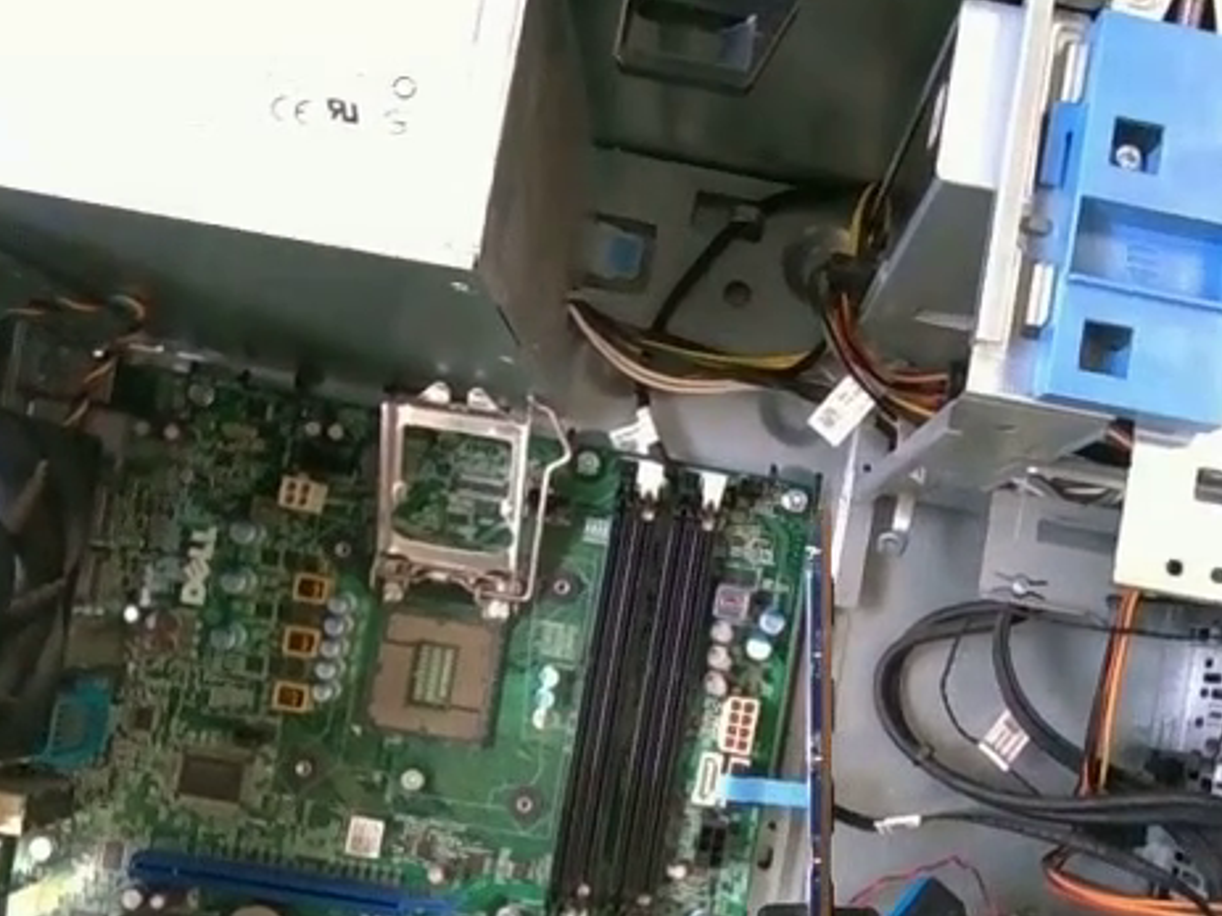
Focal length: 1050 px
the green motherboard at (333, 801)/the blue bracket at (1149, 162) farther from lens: green motherboard
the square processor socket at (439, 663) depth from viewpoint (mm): 353
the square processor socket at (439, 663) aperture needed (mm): 41
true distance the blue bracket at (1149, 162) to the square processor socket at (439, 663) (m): 0.26
